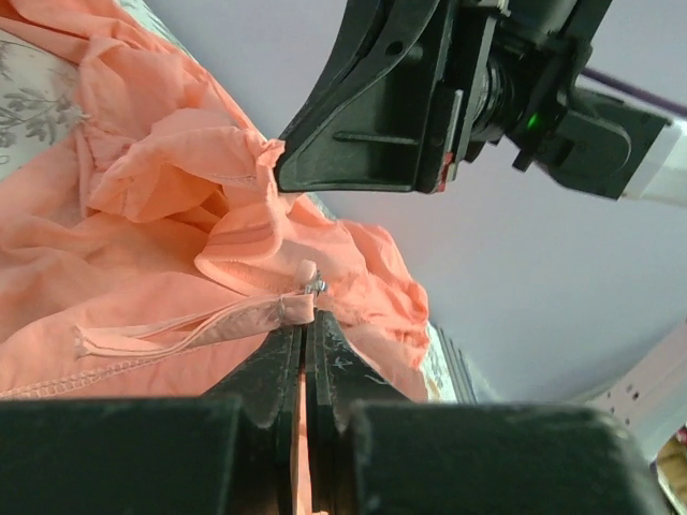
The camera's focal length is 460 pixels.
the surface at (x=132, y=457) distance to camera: 1.2 in
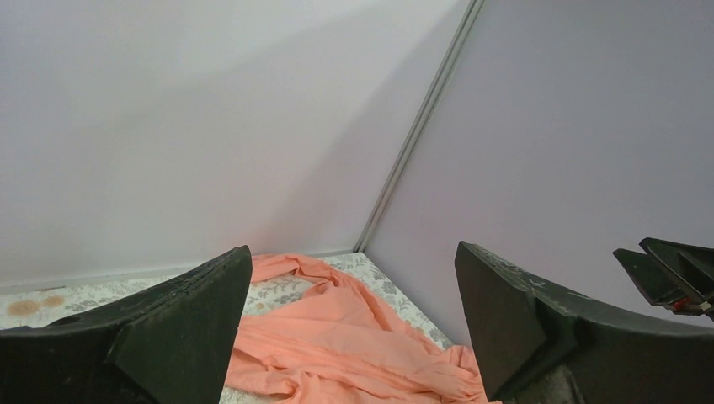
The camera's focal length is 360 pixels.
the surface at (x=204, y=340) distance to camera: 4.1 in
